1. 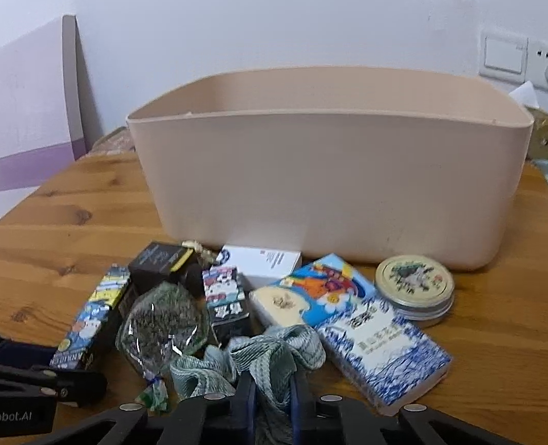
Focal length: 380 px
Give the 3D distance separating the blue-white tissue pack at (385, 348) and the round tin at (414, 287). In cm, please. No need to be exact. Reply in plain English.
6 cm or so.
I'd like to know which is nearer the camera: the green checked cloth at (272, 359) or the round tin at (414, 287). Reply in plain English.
The green checked cloth is closer.
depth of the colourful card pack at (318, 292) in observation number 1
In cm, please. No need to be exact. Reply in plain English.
23 cm.
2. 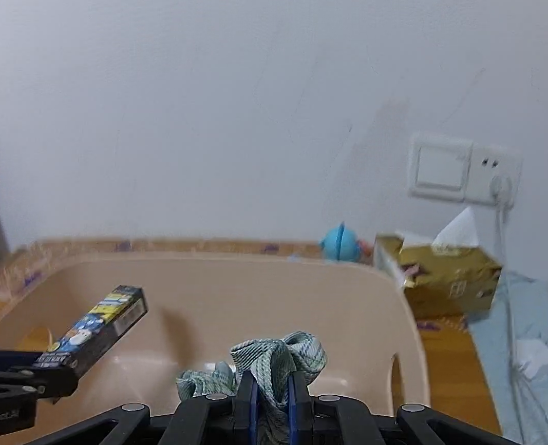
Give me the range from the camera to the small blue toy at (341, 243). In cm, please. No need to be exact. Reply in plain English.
The small blue toy at (341, 243) sits about 47 cm away.
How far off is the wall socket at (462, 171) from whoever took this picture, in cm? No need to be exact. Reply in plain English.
Its depth is about 51 cm.
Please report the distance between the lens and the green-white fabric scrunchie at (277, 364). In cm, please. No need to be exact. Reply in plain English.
I'd estimate 13 cm.
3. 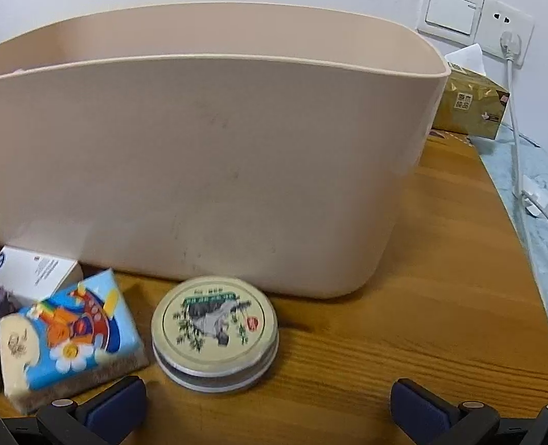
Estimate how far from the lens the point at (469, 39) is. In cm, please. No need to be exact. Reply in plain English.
That's 47 cm.
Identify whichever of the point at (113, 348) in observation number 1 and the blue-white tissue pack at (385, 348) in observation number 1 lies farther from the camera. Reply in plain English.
The point at (113, 348) in observation number 1.
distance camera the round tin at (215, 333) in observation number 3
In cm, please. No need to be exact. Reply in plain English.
It's roughly 15 cm from the lens.
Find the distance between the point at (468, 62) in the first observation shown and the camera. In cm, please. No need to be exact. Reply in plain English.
Depth: 56 cm.
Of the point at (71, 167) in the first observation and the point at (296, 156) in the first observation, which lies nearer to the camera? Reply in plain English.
Should be the point at (296, 156) in the first observation.
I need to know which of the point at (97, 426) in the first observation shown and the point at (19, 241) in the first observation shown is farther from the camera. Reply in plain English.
the point at (19, 241) in the first observation shown
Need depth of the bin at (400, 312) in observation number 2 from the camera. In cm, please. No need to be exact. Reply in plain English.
Approximately 24 cm.
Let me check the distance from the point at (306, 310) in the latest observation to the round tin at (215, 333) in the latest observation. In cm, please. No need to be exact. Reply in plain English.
roughly 5 cm
